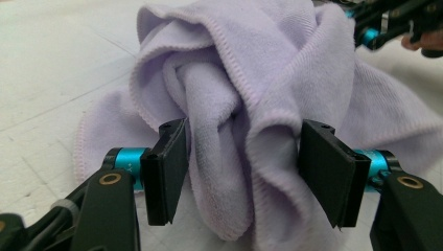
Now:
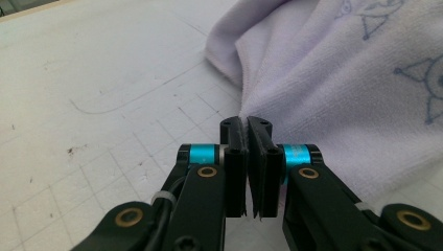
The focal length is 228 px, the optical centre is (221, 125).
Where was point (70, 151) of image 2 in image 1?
out of view
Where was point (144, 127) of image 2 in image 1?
[40, 149]
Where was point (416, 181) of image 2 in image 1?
hidden
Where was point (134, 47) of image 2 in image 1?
[37, 61]
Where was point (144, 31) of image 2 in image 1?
[53, 45]
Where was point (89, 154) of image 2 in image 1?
out of view
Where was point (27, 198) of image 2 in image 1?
out of view
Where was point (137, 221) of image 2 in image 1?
on the gripper
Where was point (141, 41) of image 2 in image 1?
[48, 55]
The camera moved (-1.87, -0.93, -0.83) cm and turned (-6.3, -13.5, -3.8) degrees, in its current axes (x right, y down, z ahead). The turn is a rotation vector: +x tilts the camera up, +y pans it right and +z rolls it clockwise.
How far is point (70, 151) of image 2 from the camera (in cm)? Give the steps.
In image 1: out of view, so can't triangulate
Depth by eye ≈ 15.6 cm
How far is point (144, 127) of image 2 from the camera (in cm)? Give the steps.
In image 1: (40, 149)
Lens distortion: small
With the camera's turn undone = (40, 149) rotated by (6.3, 13.5, 3.8) degrees = (115, 113)
Shift in x = 115 − 144 = -29 px
Pixels from centre = 115 − 221 = -106 px
Depth = (focal length × move right − pixels from centre × move ahead) ÷ shift = (228 × (-1.87) − (-106) × (-0.83)) ÷ (-29) = (-426.36 − 87.98) ÷ (-29) = -514.34 ÷ (-29) = 17.7 cm
